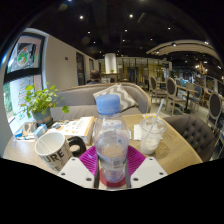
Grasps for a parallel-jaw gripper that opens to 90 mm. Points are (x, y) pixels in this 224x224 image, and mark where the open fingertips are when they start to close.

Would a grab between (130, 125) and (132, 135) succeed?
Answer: No

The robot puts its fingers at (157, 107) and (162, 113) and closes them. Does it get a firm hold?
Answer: Yes

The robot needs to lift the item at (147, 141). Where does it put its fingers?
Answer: [[156, 106], [162, 113]]

